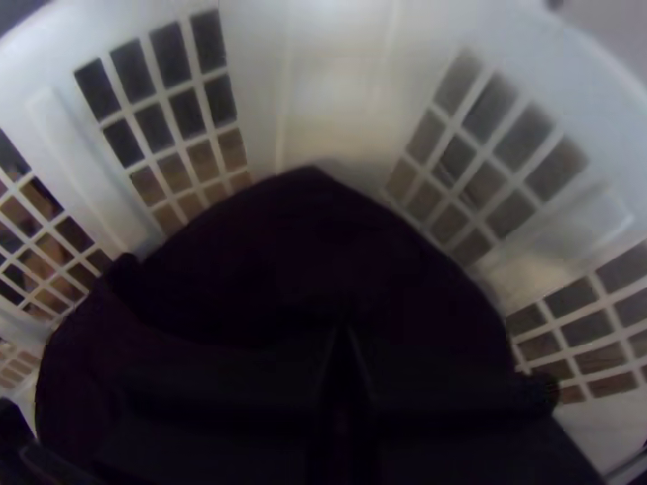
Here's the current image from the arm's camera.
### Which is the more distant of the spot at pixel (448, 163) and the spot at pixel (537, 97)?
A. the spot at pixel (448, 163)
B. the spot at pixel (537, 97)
A

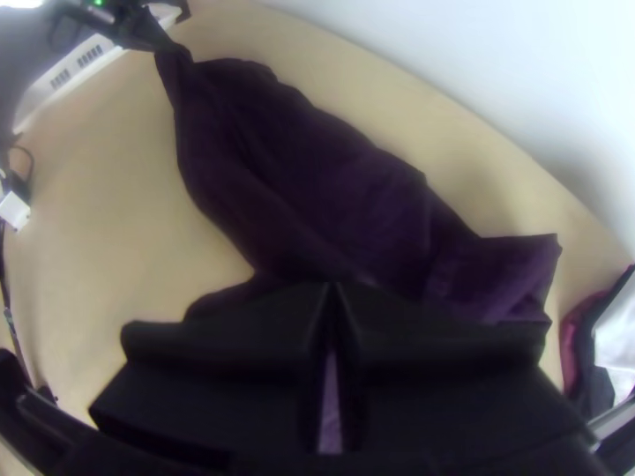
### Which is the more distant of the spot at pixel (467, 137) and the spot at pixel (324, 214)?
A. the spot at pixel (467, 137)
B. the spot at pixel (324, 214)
A

